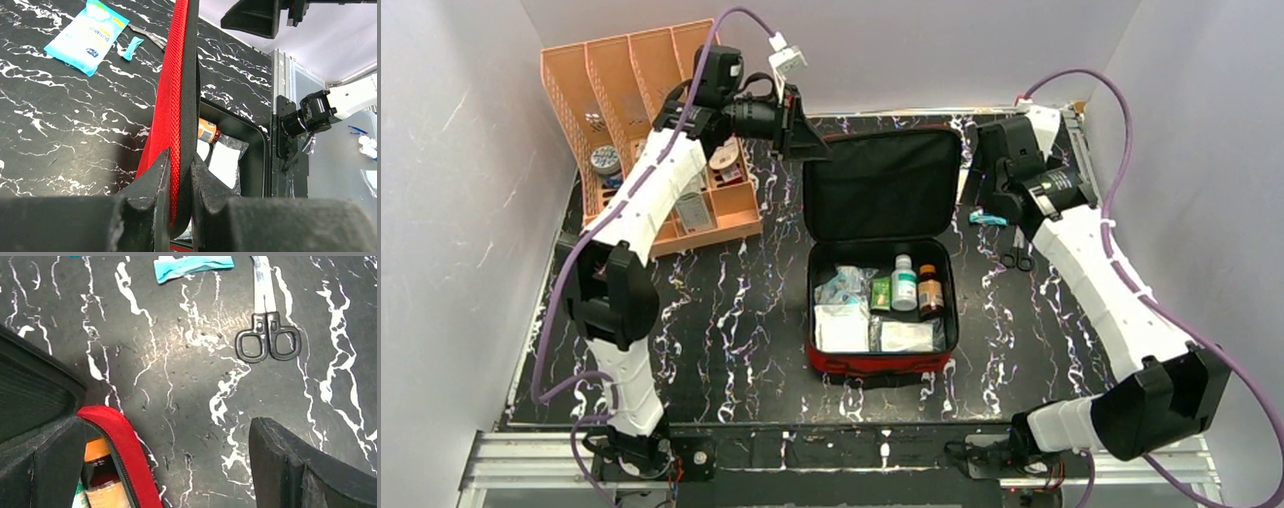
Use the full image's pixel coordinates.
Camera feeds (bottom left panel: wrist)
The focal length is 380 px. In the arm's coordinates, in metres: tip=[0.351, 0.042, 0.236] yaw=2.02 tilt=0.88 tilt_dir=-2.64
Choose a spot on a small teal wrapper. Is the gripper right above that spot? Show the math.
Small teal wrapper: at (193, 263)
Spot straight below the gripper: (186, 397)
Gap right in the picture: about 0.008 m
Gap up in the picture: about 0.127 m
Picture right, in the arm's axes = (cos(yaw), sin(yaw)) = (cos(2.02), sin(2.02)) = (-0.434, 0.901)
Picture up, in the arm's axes = (-sin(yaw), cos(yaw)) = (-0.901, -0.434)
Move = gap right * picture right + gap up * picture up = 0.008 * (-0.434, 0.901) + 0.127 * (-0.901, -0.434) = (-0.118, -0.048) m
Target = tip + move = (0.351, 0.042) + (-0.118, -0.048) = (0.233, -0.006) m
Distance to move = sqrt((-0.118)^2 + (-0.048)^2) = 0.127 m
Lined up (within 0.02 m)? 0.127 >= 0.02, so no
